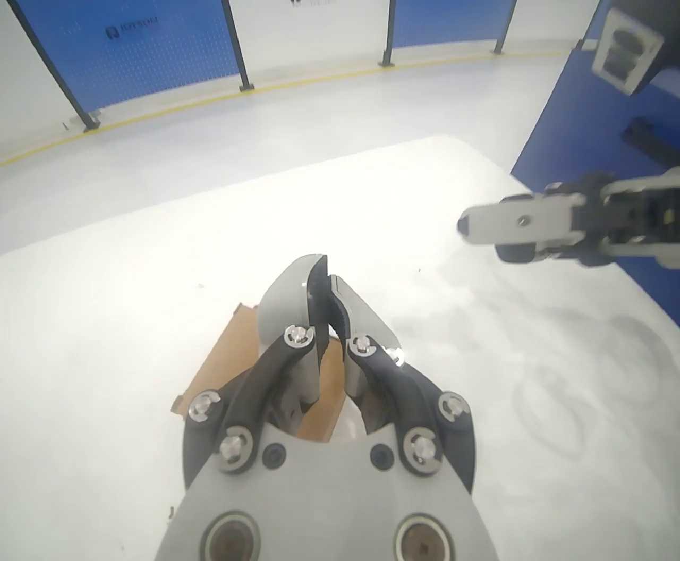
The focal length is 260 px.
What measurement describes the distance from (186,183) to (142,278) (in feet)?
5.169

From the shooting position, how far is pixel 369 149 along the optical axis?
1.708 meters

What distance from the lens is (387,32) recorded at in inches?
91.73

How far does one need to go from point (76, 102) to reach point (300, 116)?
197.6 cm

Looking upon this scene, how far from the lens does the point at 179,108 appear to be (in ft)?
7.382

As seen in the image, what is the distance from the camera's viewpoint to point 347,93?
7.248 feet

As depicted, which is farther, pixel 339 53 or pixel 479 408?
pixel 339 53

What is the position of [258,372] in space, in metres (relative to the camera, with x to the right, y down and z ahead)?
(-0.022, 0.028, 0.077)

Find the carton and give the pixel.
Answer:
[228, 350]

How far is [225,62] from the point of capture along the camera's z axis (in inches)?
84.82

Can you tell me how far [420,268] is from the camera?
29.6cm

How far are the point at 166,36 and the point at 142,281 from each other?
2.731 metres

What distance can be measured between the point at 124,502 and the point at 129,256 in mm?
274

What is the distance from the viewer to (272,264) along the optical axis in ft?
1.016

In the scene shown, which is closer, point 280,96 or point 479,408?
point 479,408

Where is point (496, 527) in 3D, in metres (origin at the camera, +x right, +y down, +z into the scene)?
(0.117, 0.174, 0.164)

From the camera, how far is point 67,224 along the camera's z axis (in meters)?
1.441

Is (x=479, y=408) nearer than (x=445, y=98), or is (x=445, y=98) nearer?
(x=479, y=408)
